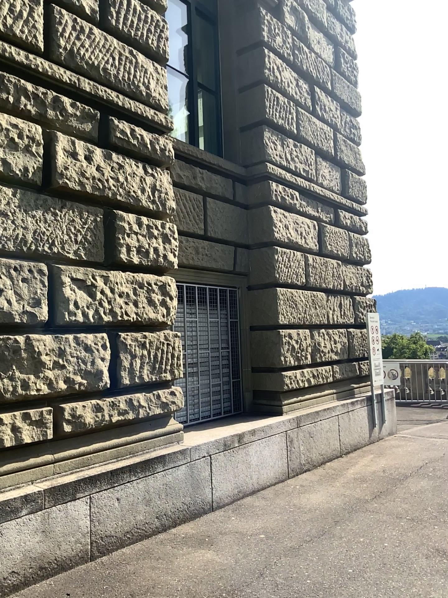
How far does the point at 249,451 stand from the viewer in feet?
16.3

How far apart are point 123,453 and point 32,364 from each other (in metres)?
1.07

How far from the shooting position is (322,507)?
454cm

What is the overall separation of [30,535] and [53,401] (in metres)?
0.84

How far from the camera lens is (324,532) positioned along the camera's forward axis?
12.9 ft

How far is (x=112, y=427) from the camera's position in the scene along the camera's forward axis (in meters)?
3.88

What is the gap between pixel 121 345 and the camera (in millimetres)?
4023

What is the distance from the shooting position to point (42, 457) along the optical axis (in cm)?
340

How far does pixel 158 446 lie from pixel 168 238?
183cm

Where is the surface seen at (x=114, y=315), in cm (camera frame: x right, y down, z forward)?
(-87, 18, 399)

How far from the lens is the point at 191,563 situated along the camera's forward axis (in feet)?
11.1

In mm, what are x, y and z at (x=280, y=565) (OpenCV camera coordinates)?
(384, 1834, 3344)

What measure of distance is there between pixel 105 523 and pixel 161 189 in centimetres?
280

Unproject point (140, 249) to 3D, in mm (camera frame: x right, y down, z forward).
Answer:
(-714, -366, 4273)

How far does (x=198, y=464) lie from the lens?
439 cm

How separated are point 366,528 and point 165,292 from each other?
2.57 m

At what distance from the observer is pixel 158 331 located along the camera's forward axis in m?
4.35
